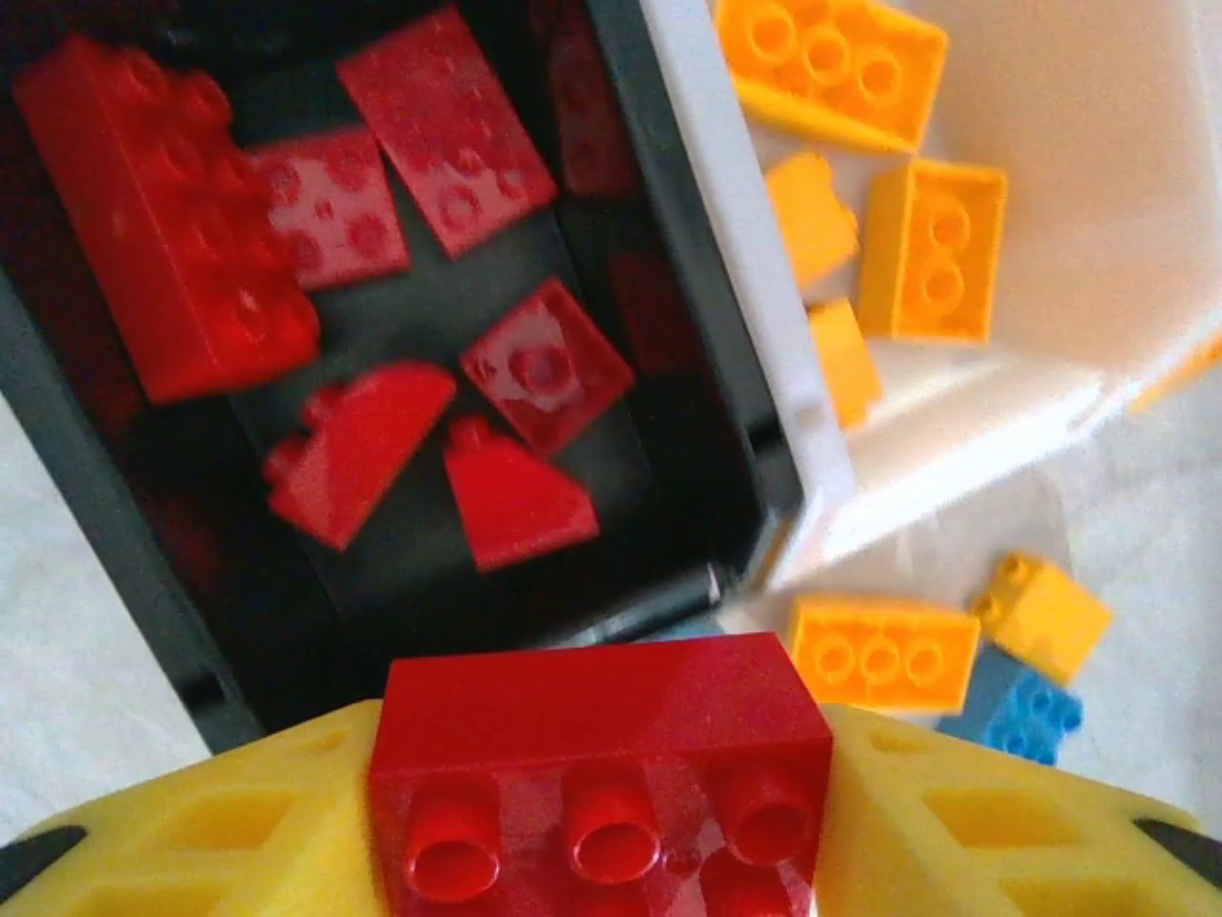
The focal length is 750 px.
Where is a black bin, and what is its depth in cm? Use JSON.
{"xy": [669, 268], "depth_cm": 13.4}
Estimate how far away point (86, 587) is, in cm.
19.5
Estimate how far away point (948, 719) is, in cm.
25.4
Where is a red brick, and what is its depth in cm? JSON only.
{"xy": [602, 755], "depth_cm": 7.3}
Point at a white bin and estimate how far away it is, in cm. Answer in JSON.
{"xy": [812, 478], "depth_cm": 14.5}
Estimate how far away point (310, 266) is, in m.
0.17
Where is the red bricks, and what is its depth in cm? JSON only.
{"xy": [163, 191], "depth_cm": 14.0}
